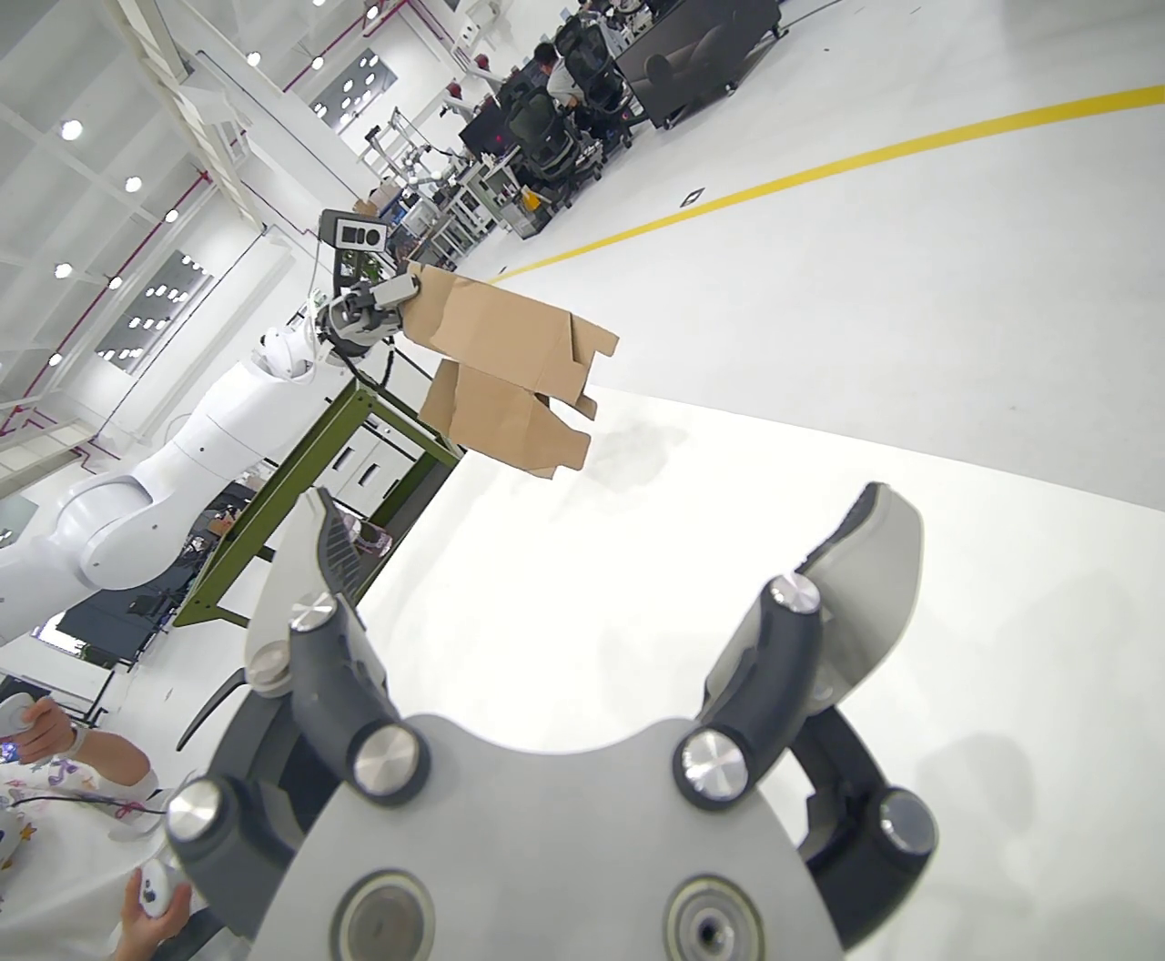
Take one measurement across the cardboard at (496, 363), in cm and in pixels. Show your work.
True span ≈ 15.8 cm
Edge pixels: (468, 448), (519, 296)
Span in pixels = √((519 - 468)² + (448 - 296)²) = 160 px
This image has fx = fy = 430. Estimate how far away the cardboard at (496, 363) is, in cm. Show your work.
Distance from the camera = focal length · true span / span in pixels = 430 · 15.8 / 160 = 42.5 cm
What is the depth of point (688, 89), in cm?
219.7
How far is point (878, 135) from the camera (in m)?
1.31
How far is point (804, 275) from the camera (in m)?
1.25
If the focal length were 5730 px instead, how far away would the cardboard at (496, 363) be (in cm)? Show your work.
Distance from the camera = focal length · true span / span in pixels = 5730 · 15.8 / 160 = 565.8 cm
